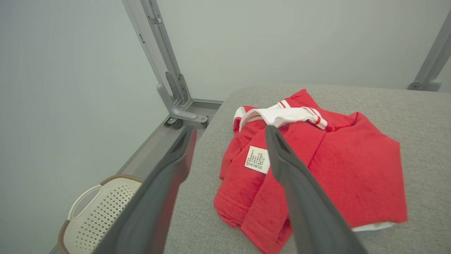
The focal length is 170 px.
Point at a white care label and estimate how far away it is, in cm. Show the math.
Pixel: (257, 159)
Endpoints: (255, 170), (262, 148)
Apparent span = sqrt((262 - 255)**2 + (170 - 148)**2) = 23 px
Physical span ~ 2.6 cm
Depth = focal length * physical span / apparent span = 170 * 2.6 / 23 = 19.2 cm
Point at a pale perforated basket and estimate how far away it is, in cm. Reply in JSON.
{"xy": [86, 226], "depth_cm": 43.1}
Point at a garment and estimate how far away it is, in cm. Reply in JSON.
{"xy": [348, 153], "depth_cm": 17.4}
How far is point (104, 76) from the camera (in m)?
0.571
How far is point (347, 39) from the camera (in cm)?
53.7
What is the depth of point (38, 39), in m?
0.405
